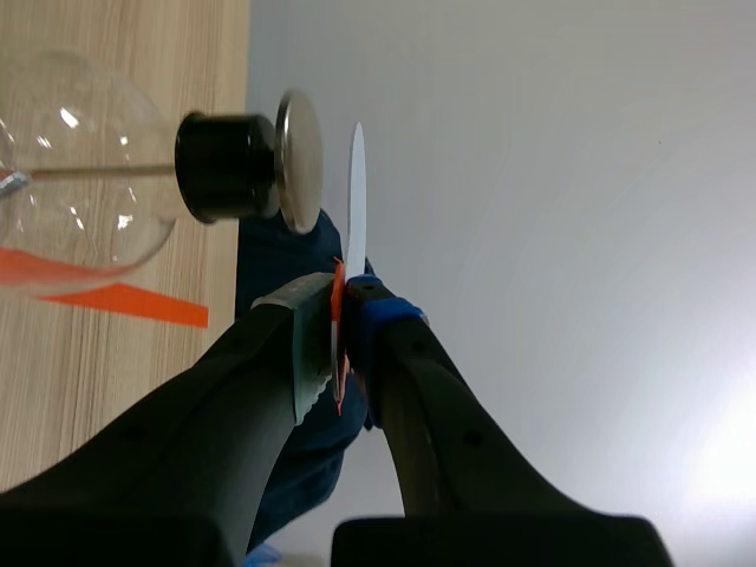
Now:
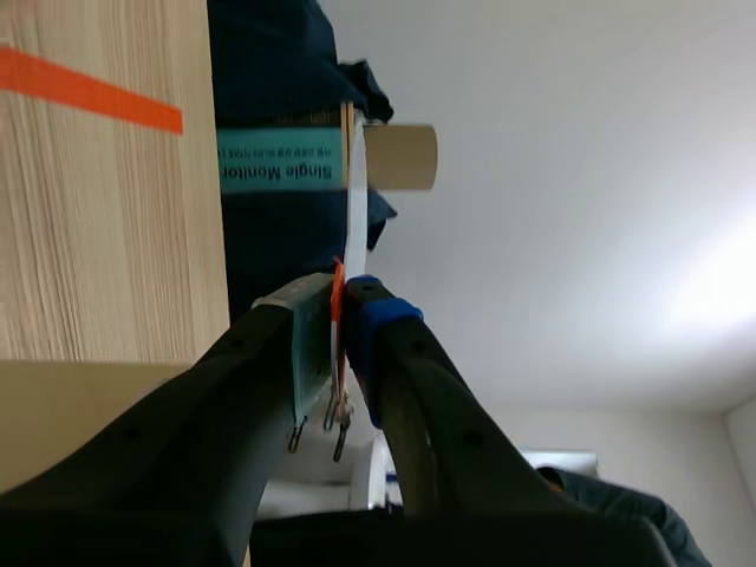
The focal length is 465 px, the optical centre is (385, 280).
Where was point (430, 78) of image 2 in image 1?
[424, 268]
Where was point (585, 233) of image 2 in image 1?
[583, 406]
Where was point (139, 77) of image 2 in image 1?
[180, 285]
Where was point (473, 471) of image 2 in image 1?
on the gripper
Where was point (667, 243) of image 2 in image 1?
[668, 416]
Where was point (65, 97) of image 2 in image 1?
[123, 307]
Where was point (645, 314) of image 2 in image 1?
[661, 494]
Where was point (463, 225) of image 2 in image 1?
hidden
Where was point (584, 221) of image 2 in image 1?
[580, 395]
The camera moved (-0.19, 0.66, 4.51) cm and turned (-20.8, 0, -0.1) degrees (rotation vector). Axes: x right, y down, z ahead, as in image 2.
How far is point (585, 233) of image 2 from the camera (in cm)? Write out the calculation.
Match in image 1: (583, 406)
Lens distortion: small
Without the rotation = (583, 406) rotated by (20.8, 0, 0.1) degrees = (577, 234)
Disparity in x = 577 − 585 = -8 px, too small to triangulate
Estimated depth ≈ 124.7 cm
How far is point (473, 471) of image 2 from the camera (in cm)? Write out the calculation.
Match in image 1: it moves with the camera, so can't triangulate
Estimated depth ≈ 6.1 cm
